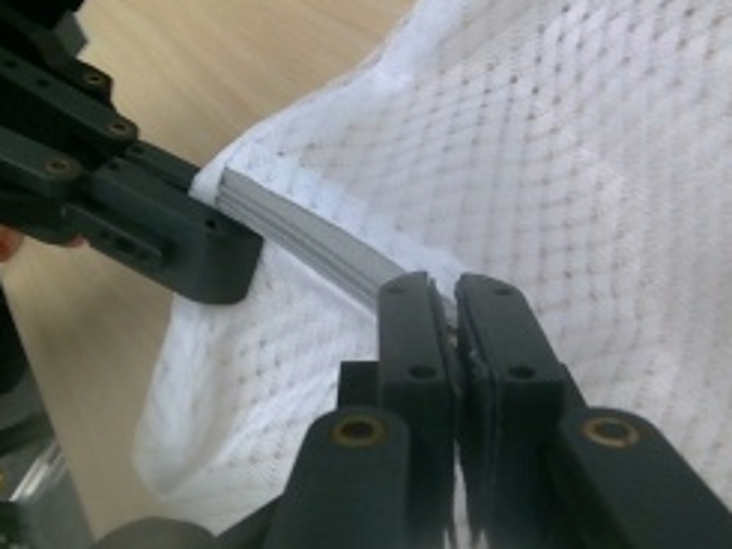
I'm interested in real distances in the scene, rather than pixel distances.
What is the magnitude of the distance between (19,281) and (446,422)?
30.1 centimetres

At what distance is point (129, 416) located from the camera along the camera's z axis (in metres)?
0.229

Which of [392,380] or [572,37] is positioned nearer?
[392,380]

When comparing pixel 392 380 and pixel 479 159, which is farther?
pixel 479 159

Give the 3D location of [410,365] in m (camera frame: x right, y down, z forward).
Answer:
(0.005, 0.011, 0.078)

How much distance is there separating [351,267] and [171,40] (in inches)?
8.58

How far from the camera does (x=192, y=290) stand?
0.135m

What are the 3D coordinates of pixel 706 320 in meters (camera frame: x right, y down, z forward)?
(0.065, 0.009, 0.121)

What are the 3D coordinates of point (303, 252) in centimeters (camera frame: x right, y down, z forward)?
(-1.2, -0.4, 12.9)

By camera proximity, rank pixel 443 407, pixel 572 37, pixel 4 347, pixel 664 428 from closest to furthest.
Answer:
pixel 443 407, pixel 664 428, pixel 572 37, pixel 4 347

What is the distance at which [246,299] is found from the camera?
0.478 feet

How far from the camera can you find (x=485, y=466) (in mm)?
77

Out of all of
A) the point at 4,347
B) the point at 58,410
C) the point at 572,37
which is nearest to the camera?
the point at 572,37

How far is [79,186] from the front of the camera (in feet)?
0.428

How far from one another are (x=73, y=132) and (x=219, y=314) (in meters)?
0.050

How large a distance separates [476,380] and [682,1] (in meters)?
0.107

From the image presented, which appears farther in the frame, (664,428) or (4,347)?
(4,347)

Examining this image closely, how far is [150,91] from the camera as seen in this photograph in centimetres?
29.3

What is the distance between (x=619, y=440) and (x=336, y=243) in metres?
0.071

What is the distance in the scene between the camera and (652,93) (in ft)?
0.455

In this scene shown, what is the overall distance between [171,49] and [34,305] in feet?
0.433

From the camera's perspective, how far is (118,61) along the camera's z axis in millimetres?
324

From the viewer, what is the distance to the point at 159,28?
30.7 centimetres
